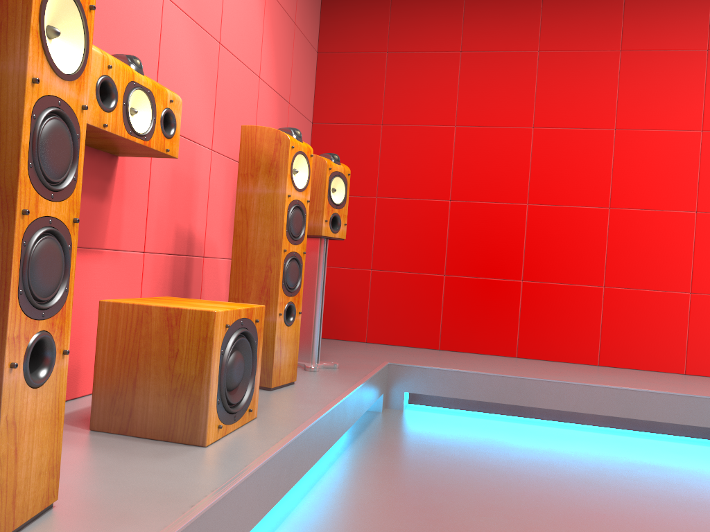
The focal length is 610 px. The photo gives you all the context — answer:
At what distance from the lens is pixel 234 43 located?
3014mm

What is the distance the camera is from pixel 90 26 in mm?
1171

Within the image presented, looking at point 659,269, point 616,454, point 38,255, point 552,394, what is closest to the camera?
point 38,255

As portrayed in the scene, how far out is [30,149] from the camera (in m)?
1.00

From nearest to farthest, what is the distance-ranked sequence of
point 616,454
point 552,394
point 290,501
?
point 290,501
point 616,454
point 552,394

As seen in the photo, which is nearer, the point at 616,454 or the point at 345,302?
the point at 616,454

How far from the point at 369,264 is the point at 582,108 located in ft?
5.58

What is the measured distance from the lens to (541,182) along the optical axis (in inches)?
156

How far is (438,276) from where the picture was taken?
4.11 metres

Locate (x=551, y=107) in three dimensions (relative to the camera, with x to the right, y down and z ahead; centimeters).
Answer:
(127, -103, 397)

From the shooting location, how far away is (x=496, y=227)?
13.2ft

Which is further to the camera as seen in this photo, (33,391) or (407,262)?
(407,262)

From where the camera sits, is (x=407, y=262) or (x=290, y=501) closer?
(x=290, y=501)

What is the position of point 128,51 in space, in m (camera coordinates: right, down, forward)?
(-0.80, -0.76, 2.18)

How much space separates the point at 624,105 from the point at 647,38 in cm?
44

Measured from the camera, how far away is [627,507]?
6.91 ft

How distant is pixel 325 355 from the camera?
3.48 meters

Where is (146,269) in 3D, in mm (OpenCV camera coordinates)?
(-810, 15, 2391)

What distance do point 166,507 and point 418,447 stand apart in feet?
5.28

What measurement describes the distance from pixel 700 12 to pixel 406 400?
9.79ft

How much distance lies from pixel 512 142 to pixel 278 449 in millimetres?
2980

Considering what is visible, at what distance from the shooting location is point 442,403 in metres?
3.49

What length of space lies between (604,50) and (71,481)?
386cm
